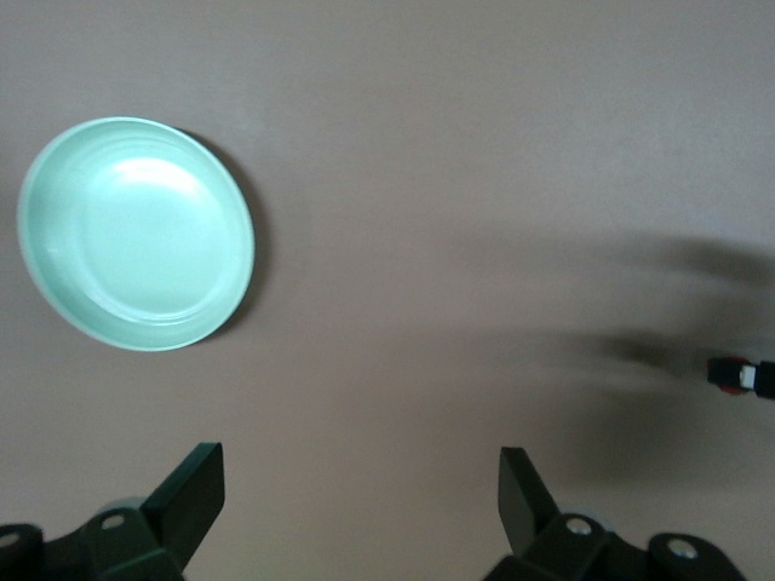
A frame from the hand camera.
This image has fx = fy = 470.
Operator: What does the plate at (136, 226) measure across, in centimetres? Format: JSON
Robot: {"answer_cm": 20.0}
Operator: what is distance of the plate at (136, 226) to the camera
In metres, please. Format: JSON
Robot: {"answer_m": 0.412}
